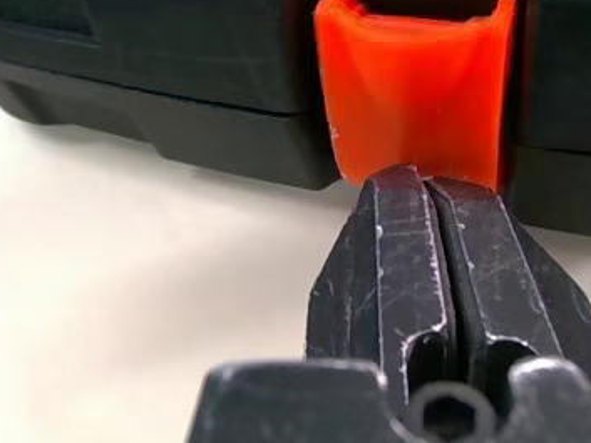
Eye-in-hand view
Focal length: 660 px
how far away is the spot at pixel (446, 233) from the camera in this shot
I'd estimate 3.0 inches.
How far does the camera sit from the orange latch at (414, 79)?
I'd say 3.3 inches.
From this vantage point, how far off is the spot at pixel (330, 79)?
3.7 inches from the camera.
